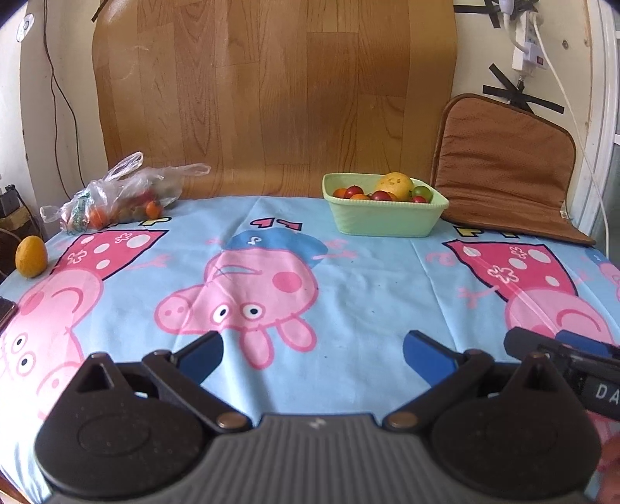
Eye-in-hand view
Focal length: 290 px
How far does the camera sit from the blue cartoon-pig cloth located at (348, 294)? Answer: about 27.5 centimetres
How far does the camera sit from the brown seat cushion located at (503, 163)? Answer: about 47.5 centimetres
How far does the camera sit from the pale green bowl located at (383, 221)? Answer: about 36.1 centimetres
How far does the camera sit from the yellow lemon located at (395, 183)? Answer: about 43.3 centimetres
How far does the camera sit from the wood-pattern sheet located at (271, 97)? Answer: about 45.7 centimetres
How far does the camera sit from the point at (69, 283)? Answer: about 27.2 centimetres
